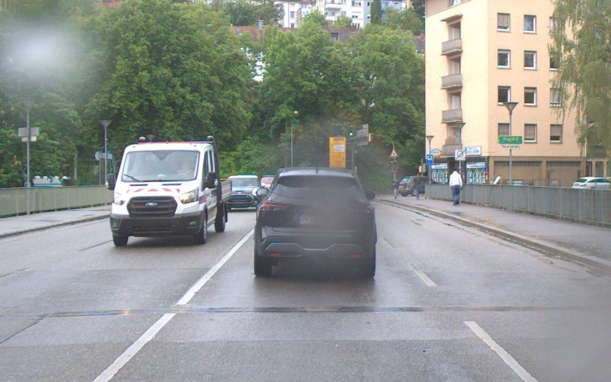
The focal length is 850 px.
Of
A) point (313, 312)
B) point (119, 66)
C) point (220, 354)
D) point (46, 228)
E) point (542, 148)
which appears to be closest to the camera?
point (220, 354)

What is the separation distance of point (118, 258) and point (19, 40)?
1729 inches

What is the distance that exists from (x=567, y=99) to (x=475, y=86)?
380 inches

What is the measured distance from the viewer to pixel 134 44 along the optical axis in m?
67.6

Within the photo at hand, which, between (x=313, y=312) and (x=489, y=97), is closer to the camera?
(x=313, y=312)

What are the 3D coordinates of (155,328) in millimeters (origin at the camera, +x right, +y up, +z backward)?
(-1481, -1296, -8504)

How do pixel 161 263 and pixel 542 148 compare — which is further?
pixel 542 148

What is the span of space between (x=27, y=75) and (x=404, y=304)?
4938 centimetres

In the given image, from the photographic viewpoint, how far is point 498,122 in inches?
2692

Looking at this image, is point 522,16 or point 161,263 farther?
point 522,16

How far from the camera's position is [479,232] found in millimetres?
23349

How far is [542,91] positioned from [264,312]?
64.0 metres

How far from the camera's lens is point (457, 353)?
24.5 feet

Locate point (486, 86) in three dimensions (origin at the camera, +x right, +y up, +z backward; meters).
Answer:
(14.72, 8.07, -68.30)

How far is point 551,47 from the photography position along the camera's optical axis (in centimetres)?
5792

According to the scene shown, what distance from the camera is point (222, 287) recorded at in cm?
1153

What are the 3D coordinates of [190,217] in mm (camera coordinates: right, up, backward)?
(-2453, -547, -18308)

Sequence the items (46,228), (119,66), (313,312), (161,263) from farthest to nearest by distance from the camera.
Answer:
(119,66) → (46,228) → (161,263) → (313,312)

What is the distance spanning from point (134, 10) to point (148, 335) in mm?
64670

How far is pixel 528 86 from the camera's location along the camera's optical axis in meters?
69.3

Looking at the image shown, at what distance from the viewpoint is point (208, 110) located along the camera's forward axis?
220ft

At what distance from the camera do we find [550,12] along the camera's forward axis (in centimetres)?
6990

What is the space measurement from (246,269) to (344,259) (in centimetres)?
232
